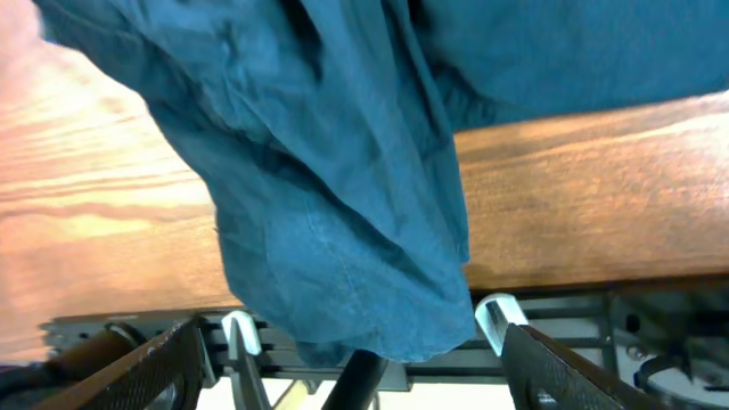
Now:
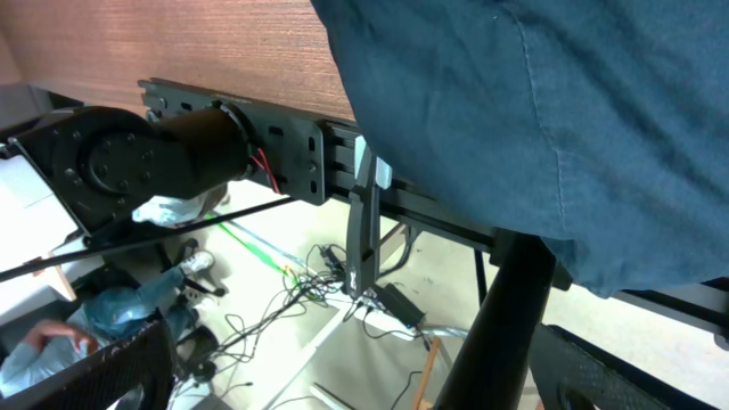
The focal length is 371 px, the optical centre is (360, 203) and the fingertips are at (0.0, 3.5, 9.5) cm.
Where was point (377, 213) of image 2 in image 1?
[258, 377]
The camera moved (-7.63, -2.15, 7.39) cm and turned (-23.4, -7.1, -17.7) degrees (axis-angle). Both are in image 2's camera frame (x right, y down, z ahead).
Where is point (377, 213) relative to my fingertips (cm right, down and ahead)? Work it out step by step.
Same point in image 1: (258, 377)
Lens distortion: small
With the camera's turn undone = (258, 377) rotated by (23.4, 7.1, 17.7) degrees = (291, 186)
Parallax in x = 291 - 377 = -86 px
Pixels from centre = 291 - 360 = -69 px
Depth = (focal length × move right - pixels from centre × move ahead) / parallax = (371 × (-7.63) - (-69) × 7.39) / (-86) = (-2830.73 - (-509.91)) / (-86) = -2320.82 / (-86) = 27.0 cm
Right of the camera = (x - centre x) × depth / focal length = (377 - 360) × 27.0 / 371 = 1.2 cm
Down from the camera = (y - centre y) × depth / focal length = (213 - 203) × 27.0 / 371 = 0.7 cm
From the fingertips = (right, down, depth) - fingertips = (1.2, 0.7, 27.0) - (0.0, 3.5, 9.5) = (1.2, -2.8, 17.5) cm
Between the fingers? no
